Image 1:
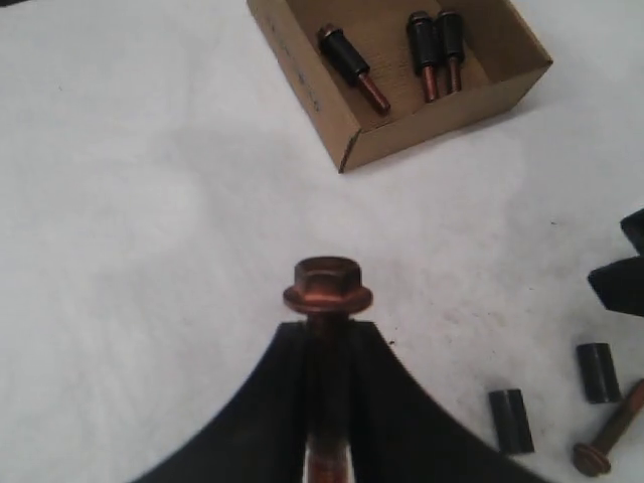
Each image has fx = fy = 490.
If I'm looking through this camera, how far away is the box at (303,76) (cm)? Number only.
32.7

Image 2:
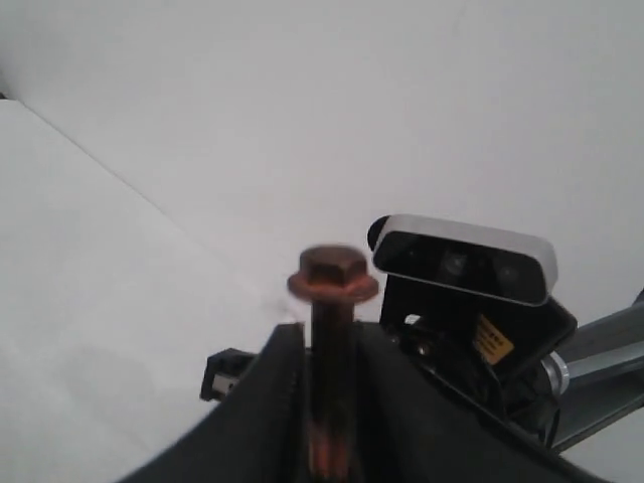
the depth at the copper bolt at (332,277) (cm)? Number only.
11.0

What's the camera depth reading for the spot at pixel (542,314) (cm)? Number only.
23.6

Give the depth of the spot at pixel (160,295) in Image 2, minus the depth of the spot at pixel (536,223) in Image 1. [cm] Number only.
23.8

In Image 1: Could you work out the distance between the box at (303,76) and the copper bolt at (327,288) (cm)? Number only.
25.3

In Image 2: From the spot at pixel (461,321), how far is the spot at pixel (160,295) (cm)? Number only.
42.9

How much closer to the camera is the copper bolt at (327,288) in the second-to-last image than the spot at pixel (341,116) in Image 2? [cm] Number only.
50.4

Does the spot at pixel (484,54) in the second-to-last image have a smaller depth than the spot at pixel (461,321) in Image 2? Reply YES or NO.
NO

